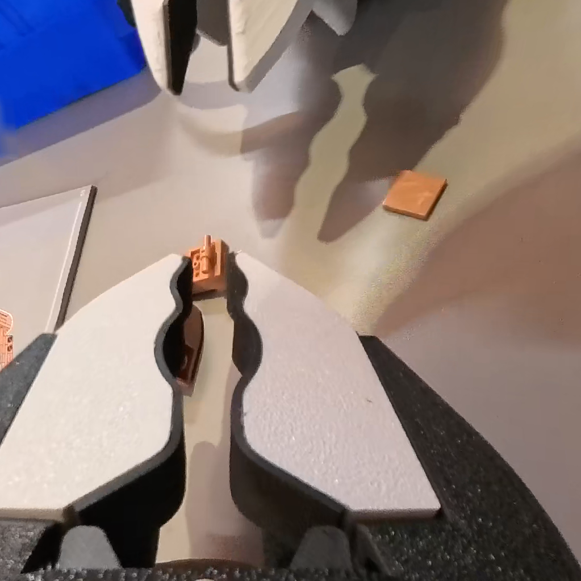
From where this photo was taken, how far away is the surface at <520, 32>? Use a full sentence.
Relative to the camera, the surface at <520, 32> sits at a depth of 0.190m.
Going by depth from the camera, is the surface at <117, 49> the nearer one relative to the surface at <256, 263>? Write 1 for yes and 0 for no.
0
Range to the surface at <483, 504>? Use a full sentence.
In camera coordinates, the surface at <483, 504> has a depth of 0.069m.
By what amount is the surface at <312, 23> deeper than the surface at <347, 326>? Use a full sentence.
The surface at <312, 23> is more remote from the camera than the surface at <347, 326> by 0.131m.
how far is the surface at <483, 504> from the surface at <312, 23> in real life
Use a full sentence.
A string stretched from the surface at <312, 23> to the surface at <483, 504> would measure 0.230m.
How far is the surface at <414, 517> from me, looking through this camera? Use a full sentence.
The camera sees the surface at <414, 517> at a depth of 0.066m.
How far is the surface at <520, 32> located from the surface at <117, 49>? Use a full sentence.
The surface at <117, 49> lies at a distance from the surface at <520, 32> of about 0.195m.
